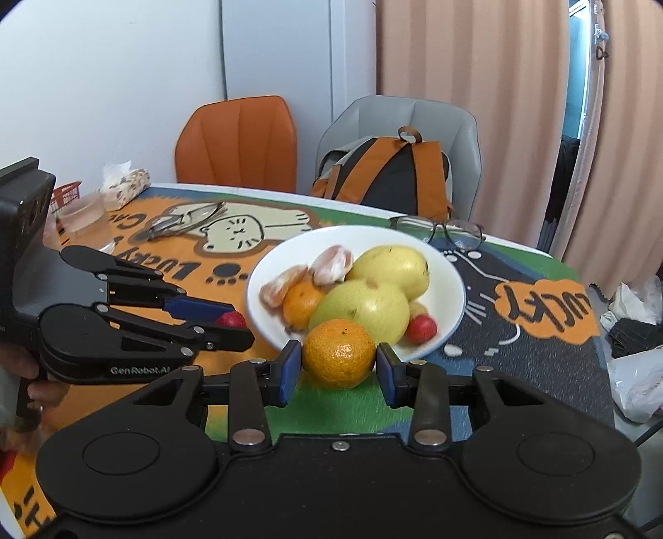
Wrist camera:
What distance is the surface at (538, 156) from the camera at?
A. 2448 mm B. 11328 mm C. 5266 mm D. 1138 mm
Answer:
D. 1138 mm
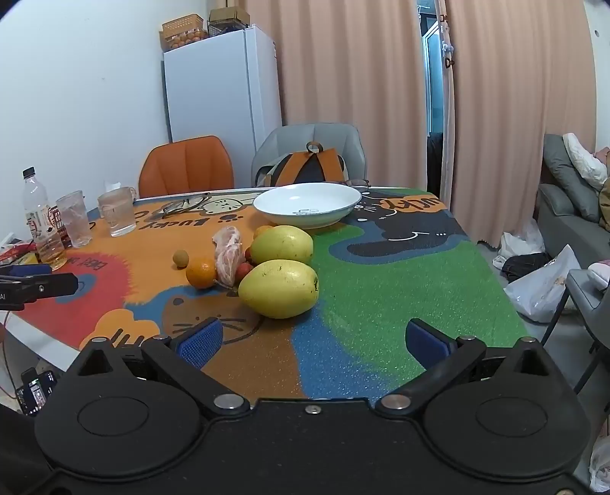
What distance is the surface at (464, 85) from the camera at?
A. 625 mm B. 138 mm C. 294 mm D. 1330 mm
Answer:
D. 1330 mm
